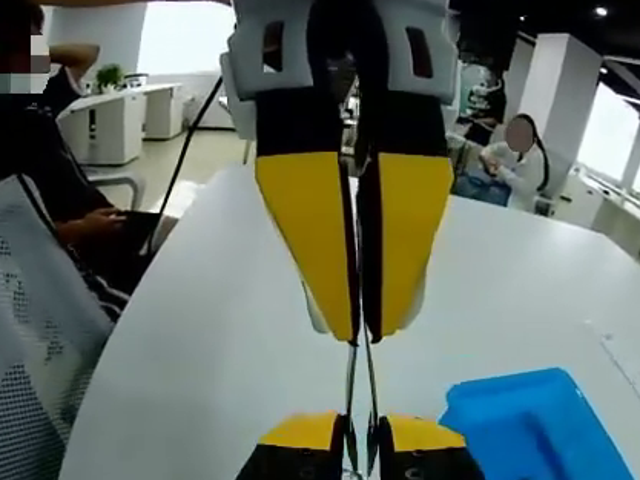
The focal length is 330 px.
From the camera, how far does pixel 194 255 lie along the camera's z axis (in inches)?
14.40

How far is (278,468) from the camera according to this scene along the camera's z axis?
66 millimetres

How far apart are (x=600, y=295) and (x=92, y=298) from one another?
0.737 metres

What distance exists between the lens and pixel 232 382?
224 mm

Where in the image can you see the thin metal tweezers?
[370, 388]

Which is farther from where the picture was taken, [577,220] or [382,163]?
[577,220]

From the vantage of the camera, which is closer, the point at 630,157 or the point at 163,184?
the point at 163,184

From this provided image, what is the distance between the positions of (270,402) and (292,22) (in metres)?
0.227

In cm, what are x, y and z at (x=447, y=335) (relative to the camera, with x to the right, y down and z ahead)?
(12.8, 9.6, 30.0)

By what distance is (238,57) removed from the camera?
0.088m

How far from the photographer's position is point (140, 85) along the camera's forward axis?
3483 millimetres

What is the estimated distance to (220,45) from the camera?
12.157 ft

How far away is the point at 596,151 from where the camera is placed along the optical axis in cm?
344.7

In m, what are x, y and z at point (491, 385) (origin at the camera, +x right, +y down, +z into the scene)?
(0.116, 0.099, 0.183)

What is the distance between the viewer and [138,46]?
351.2cm

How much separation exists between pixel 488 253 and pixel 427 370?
31.0cm

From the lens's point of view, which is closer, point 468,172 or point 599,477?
point 599,477

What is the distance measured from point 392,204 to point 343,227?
14 millimetres
